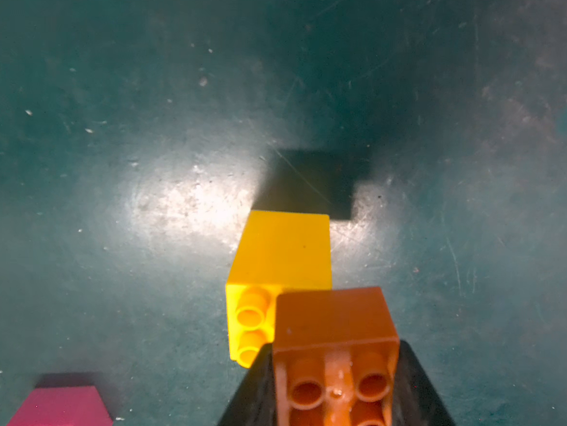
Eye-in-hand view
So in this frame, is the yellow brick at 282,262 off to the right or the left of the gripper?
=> left
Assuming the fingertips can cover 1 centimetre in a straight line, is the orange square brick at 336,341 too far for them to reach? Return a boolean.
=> True
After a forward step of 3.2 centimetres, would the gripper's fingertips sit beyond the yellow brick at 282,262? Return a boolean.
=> True
